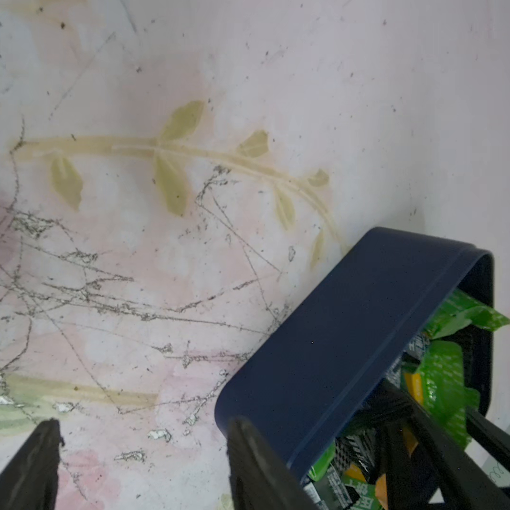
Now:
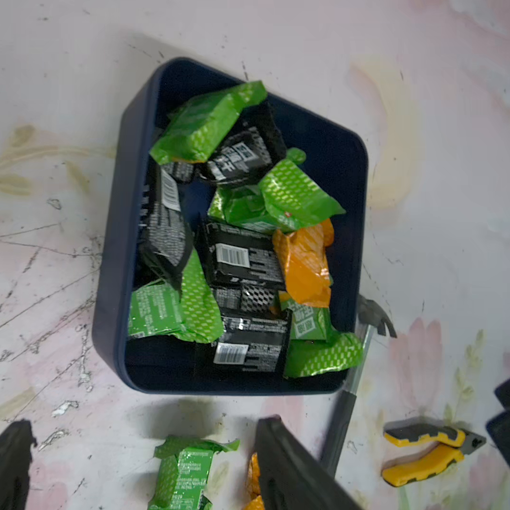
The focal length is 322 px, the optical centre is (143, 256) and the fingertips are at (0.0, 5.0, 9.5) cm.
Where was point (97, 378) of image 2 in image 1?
[197, 428]
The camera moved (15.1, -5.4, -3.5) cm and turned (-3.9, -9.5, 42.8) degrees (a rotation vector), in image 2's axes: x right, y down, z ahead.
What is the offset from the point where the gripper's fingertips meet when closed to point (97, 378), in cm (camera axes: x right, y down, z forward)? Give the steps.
Match in image 1: (197, 428)
Lens distortion: small
Without the rotation = (197, 428) rotated by (3.9, 9.5, -42.8) degrees = (348, 309)
Shift in x = 348 - 97 = 251 px
Pixels from centre = 348 - 143 = 205 px
Depth = (focal length * move right - pixels from centre * move ahead) / shift = (322 * 15.1 - 205 * (-3.5)) / 251 = (4862.2 - (-717.5)) / 251 = 5579.7 / 251 = 22.2 cm
Right of the camera ≈ -3.2 cm
Down from the camera ≈ 7.9 cm
From the fingertips = (right, down, depth) - fingertips = (-3.2, 7.9, 22.2) - (0.0, 5.0, 9.5) = (-3.2, 2.9, 12.7) cm
Between the fingers? no
